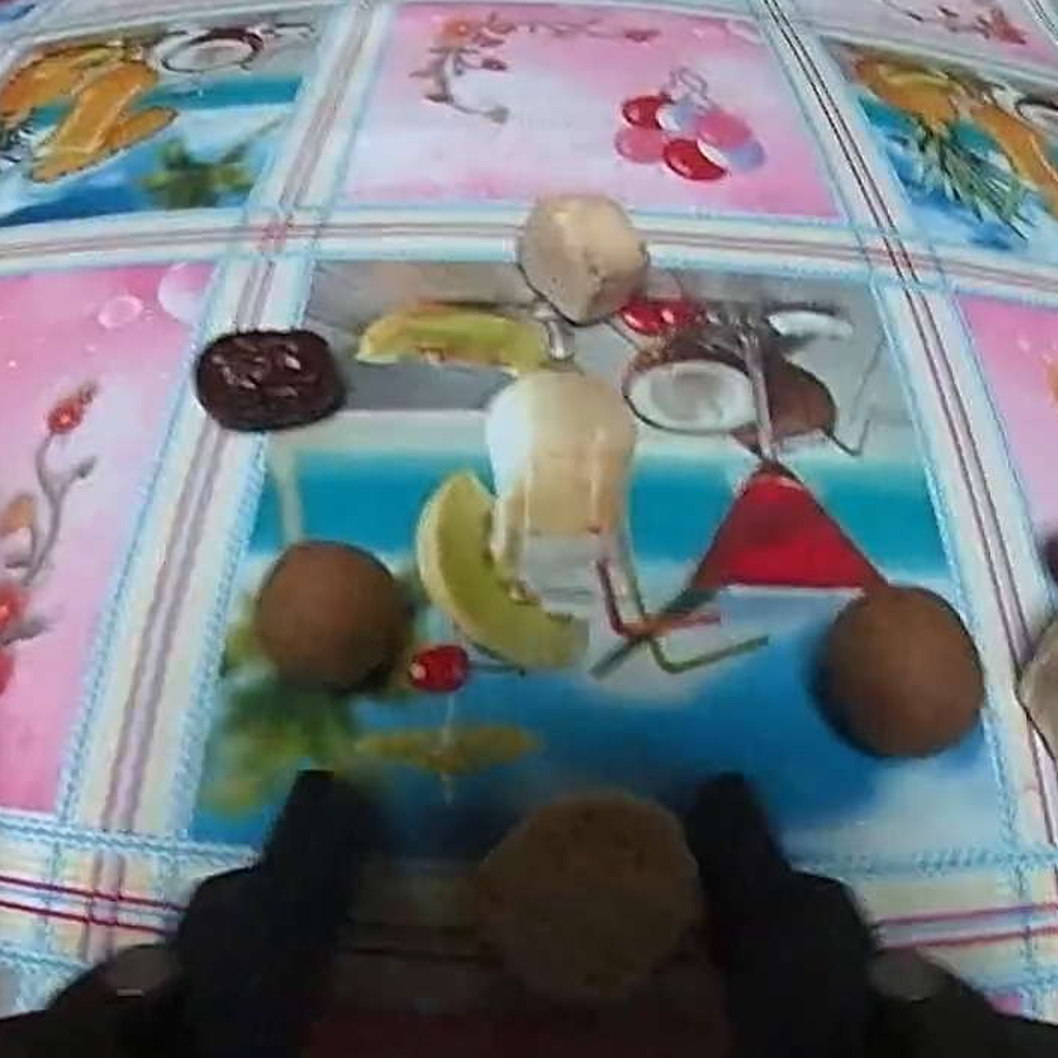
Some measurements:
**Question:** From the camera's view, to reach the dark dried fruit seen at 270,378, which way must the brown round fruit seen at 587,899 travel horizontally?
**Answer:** left

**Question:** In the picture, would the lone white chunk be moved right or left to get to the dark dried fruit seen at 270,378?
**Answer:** left

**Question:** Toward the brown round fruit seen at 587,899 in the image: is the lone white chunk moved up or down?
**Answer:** down

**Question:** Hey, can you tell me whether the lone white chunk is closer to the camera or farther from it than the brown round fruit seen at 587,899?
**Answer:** farther

